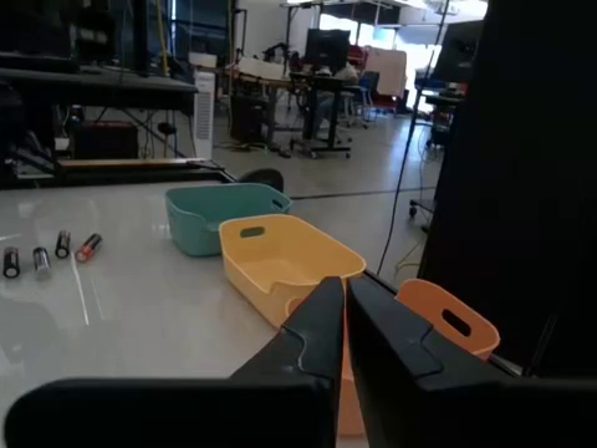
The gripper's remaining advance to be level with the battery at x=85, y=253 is 12.2 inches.
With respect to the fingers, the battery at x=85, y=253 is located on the left.
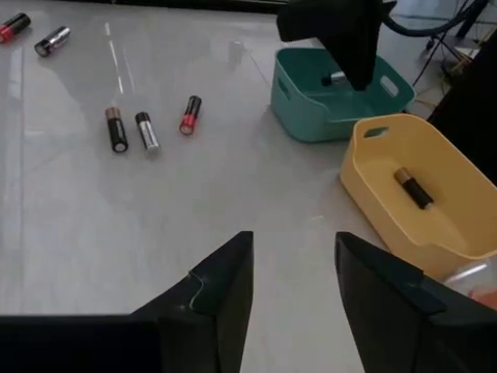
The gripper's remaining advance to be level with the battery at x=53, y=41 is 11.9 inches.
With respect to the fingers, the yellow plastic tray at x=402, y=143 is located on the right.
